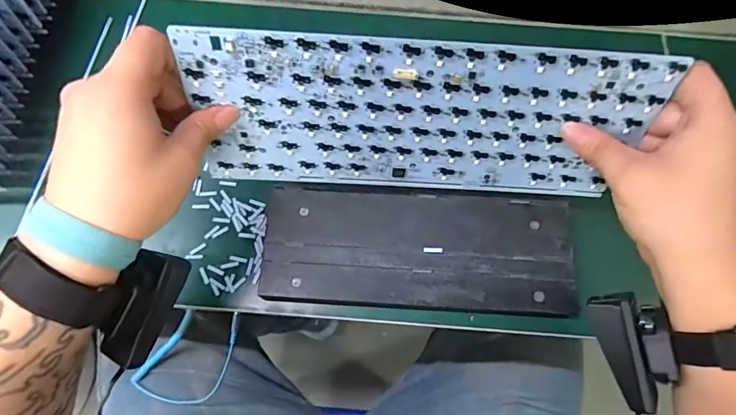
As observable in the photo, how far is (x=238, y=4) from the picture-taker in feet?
1.49

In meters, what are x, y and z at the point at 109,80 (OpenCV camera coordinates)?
(-0.138, -0.068, 0.241)

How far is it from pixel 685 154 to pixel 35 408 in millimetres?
392

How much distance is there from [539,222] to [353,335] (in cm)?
74.2

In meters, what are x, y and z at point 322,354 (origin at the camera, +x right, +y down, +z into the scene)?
(-0.103, 0.330, 1.012)

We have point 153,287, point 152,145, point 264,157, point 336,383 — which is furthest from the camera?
point 336,383

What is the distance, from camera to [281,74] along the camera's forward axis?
28.4 cm

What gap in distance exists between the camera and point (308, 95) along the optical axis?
296 mm

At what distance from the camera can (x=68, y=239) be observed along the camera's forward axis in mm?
235

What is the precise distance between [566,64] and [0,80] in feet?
1.41

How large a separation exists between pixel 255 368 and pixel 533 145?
403 millimetres

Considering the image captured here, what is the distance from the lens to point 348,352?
1025 millimetres

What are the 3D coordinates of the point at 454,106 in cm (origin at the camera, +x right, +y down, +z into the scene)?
(5.8, -6.7, 30.1)

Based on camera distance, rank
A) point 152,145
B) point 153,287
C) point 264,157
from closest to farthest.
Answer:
point 152,145 → point 153,287 → point 264,157

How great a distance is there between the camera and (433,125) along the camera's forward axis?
314 mm

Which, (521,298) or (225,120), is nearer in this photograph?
(225,120)

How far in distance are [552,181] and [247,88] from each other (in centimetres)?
23.8

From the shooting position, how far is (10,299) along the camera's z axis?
226 mm

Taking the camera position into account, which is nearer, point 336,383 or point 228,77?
point 228,77

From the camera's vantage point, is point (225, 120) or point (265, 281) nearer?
point (225, 120)

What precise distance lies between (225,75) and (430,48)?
0.13m

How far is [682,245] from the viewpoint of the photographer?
0.26 m

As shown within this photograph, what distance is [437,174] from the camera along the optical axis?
350mm
